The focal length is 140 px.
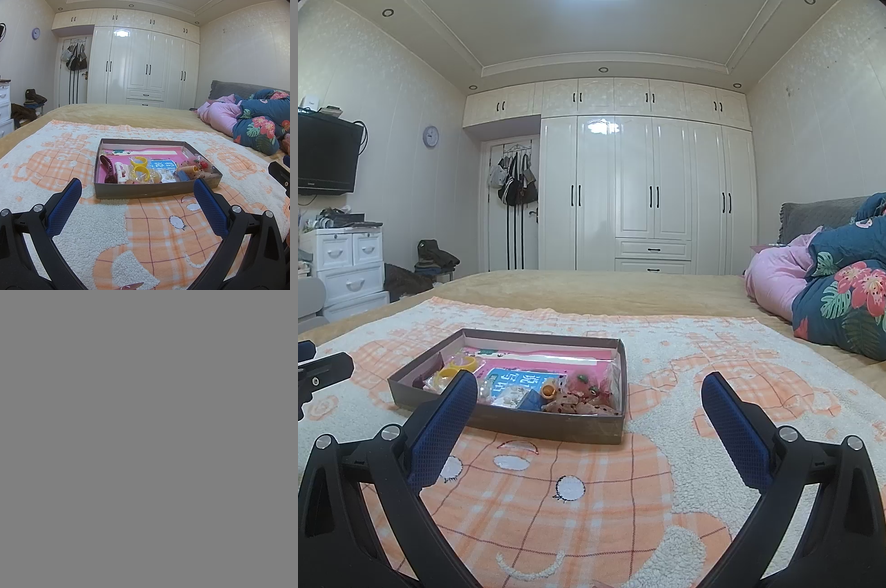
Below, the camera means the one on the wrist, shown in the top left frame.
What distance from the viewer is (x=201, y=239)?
167mm

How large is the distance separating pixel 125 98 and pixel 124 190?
8.636 ft

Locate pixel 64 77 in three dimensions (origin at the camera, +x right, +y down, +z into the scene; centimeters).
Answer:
(-192.0, -163.2, 259.7)

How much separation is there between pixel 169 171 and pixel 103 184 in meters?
0.177

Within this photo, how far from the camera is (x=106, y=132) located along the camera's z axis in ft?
1.928

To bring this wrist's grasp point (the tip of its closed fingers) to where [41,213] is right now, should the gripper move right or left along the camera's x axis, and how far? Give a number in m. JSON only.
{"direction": "left", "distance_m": 0.049}

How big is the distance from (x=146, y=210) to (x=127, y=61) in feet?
9.148

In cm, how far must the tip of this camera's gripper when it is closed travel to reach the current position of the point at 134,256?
11.7

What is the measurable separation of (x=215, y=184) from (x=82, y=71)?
3.365 metres

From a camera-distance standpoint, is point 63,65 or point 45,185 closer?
point 45,185

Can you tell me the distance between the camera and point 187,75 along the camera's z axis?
269.9 centimetres

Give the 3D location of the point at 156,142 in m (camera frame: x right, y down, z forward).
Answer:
(0.038, -0.008, 0.477)

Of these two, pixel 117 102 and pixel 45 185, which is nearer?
pixel 45 185

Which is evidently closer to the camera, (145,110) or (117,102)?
(145,110)

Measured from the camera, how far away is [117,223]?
7.48 inches

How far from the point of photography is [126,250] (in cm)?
14.7

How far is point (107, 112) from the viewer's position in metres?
1.103

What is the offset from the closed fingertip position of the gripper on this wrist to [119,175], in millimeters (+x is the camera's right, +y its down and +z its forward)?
(-46, 31, 147)

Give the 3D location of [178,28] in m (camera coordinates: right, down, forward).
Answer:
(0.820, -2.621, 2.206)

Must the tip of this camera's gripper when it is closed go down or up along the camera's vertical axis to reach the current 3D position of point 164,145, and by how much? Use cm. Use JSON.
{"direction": "up", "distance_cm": 2.9}

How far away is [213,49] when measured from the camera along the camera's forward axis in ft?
6.775

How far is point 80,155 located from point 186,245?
0.353 metres

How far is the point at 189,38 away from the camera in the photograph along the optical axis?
7.681 feet

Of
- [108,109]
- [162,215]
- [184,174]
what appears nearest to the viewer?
[162,215]

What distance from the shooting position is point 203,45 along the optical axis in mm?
2338

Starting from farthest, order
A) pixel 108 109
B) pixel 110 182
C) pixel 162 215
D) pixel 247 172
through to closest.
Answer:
pixel 108 109
pixel 247 172
pixel 110 182
pixel 162 215

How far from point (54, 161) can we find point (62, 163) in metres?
0.030
